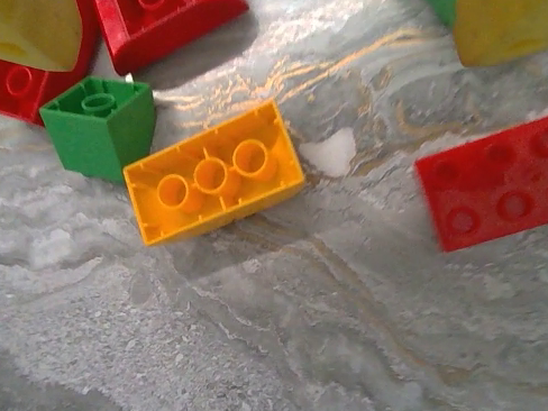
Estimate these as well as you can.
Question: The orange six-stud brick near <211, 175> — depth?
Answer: 164 mm.

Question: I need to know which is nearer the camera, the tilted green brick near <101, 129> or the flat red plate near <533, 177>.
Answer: The flat red plate.

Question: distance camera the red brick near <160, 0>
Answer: 174 mm.

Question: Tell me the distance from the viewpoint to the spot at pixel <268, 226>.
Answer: 174 mm.

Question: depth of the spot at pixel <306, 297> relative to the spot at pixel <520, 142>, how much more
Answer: 31 mm.

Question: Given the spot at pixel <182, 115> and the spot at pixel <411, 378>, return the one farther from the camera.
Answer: The spot at pixel <182, 115>.

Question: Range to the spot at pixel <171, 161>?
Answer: 166 mm.

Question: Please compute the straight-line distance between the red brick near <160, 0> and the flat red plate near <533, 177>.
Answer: 150 mm.

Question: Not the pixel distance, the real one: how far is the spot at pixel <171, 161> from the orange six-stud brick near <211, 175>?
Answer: 17 mm.

